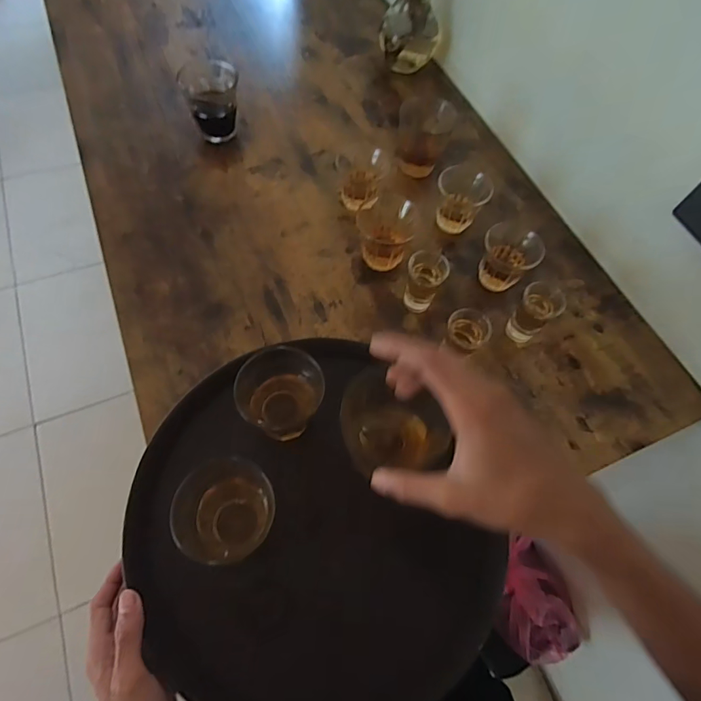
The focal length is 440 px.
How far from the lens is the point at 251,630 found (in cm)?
37.8

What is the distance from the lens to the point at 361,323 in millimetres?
524

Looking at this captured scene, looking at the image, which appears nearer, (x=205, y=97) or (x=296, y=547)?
(x=296, y=547)

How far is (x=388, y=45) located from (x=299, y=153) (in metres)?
0.265

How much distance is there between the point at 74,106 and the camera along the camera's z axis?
0.662 metres

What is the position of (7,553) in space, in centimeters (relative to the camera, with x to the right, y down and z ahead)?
(-103.6, 61.4, 133.6)

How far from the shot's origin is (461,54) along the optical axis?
0.712 meters

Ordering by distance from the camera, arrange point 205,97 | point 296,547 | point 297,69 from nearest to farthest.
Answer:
point 296,547 < point 205,97 < point 297,69

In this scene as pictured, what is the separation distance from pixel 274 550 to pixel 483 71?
0.732 metres

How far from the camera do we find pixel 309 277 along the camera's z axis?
0.553 meters

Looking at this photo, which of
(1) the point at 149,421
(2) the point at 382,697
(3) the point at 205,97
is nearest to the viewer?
(2) the point at 382,697

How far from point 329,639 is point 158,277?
43.1 cm

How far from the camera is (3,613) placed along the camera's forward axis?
125.7 cm

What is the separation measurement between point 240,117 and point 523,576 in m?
0.943

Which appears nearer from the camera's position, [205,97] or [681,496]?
[205,97]

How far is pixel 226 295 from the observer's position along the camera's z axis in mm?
533

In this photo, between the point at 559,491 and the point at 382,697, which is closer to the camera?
the point at 559,491

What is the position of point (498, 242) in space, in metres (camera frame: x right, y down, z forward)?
(0.185, -0.134, 0.550)

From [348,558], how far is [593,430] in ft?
0.979

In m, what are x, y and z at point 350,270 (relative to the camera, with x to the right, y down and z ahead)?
(0.000, -0.102, 0.562)

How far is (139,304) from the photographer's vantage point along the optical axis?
20.40 inches

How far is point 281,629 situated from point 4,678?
1338 mm

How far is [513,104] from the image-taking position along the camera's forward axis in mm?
656
